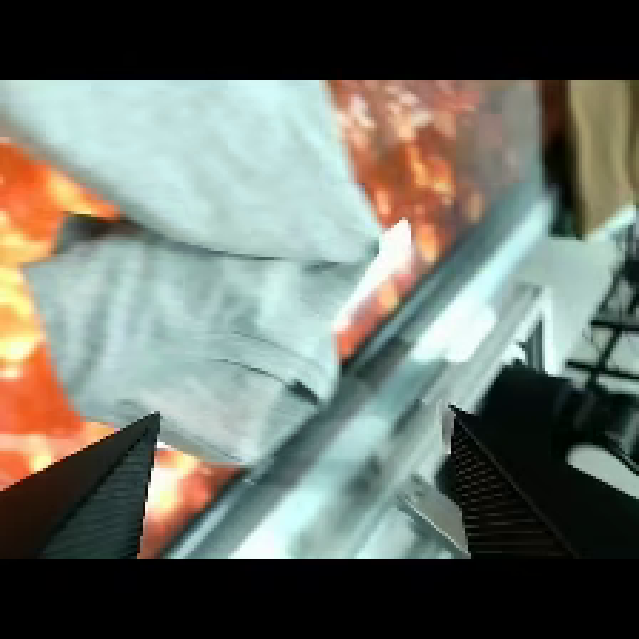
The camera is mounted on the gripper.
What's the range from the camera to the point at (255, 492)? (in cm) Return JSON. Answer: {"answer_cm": 45.8}
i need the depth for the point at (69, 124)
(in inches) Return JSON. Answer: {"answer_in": 11.1}
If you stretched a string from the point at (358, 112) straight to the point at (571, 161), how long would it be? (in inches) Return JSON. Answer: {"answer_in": 16.3}
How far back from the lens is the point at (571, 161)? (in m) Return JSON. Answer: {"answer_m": 0.794}
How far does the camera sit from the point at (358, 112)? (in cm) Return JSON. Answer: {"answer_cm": 48.9}
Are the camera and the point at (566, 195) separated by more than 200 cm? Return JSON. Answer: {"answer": false}
